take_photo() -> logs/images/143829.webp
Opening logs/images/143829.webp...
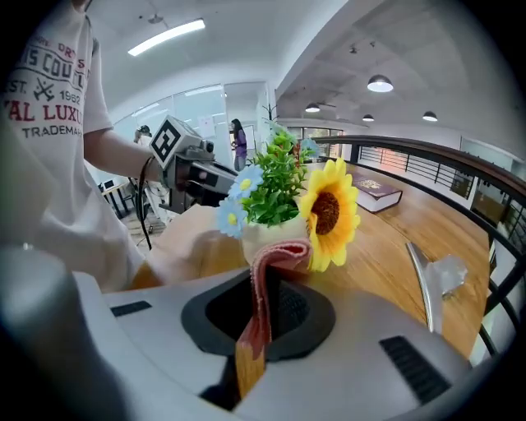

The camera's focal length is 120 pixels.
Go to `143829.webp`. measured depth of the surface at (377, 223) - 22.4 centimeters
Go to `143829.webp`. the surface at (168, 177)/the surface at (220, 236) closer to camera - the surface at (168, 177)
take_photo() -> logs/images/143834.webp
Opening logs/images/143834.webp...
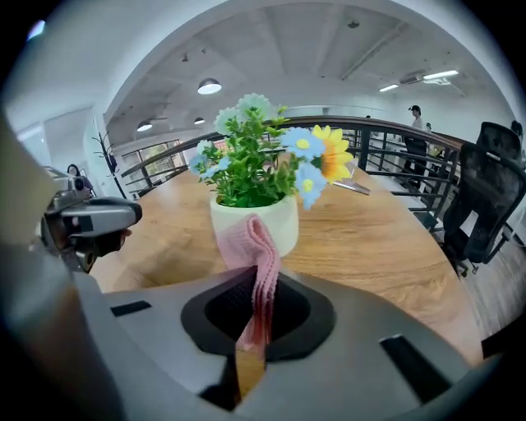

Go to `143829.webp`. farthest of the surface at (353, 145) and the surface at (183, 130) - the surface at (353, 145)
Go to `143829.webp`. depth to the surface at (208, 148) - 21.1 centimeters
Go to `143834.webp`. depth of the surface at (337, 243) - 17.2 centimeters
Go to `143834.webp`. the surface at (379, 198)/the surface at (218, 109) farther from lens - the surface at (218, 109)
